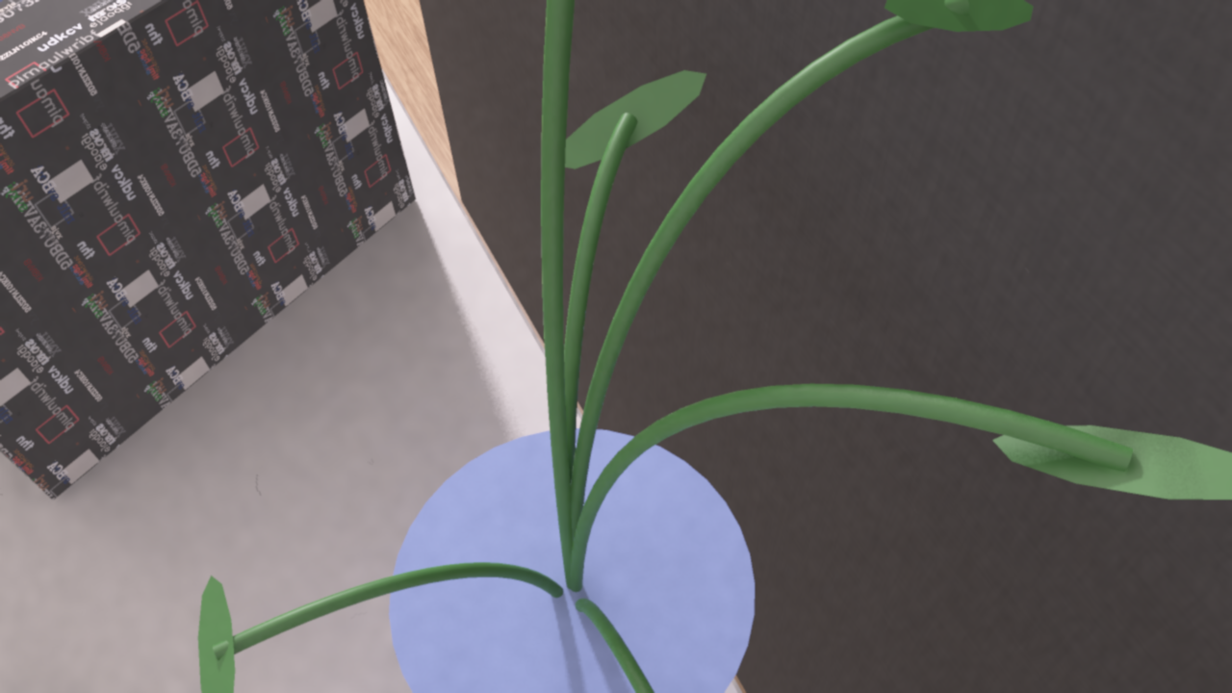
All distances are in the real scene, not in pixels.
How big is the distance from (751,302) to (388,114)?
0.252 m

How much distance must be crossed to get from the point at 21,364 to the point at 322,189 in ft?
0.489

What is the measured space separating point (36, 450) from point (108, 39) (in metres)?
0.173

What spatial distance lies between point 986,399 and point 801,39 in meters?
0.179

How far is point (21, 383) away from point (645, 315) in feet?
1.696

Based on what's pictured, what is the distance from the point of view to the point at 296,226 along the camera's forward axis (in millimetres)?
474

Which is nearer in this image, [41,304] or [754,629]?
[41,304]

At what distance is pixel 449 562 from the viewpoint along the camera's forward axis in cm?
30.9

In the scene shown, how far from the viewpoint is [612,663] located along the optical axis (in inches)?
11.38

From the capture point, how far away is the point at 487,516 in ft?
1.042

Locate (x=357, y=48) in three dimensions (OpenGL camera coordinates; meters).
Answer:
(-0.115, 0.132, -0.449)

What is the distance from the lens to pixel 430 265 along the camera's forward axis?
0.510 meters

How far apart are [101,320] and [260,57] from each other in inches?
4.90

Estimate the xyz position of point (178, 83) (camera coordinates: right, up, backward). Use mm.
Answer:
(-166, 100, -384)

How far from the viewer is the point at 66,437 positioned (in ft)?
1.392

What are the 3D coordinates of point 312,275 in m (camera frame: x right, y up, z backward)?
(-0.150, 0.035, -0.499)

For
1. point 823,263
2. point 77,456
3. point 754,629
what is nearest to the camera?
point 77,456

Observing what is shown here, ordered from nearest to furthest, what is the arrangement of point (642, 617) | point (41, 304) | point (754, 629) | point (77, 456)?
point (642, 617) < point (41, 304) < point (77, 456) < point (754, 629)

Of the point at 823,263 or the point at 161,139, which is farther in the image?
the point at 823,263

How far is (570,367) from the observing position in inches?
9.20

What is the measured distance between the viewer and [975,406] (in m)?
0.157

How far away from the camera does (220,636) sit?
0.233m
